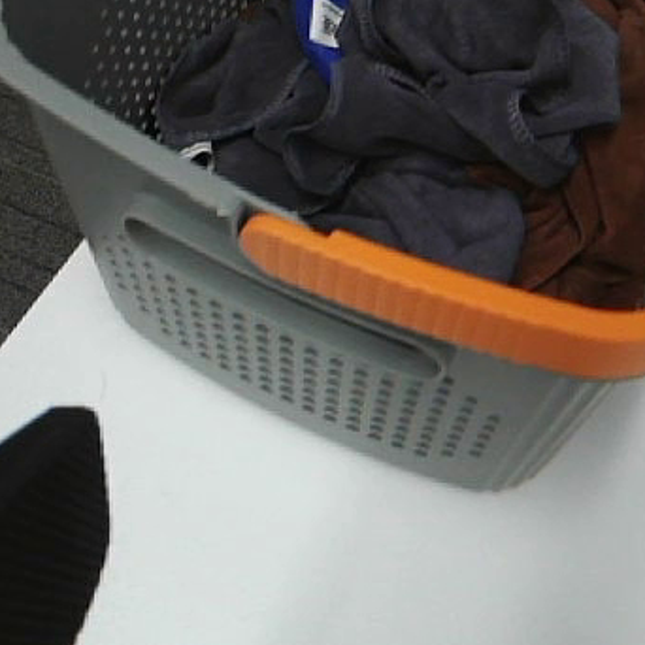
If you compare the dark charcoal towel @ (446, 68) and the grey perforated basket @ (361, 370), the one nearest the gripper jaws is the grey perforated basket.
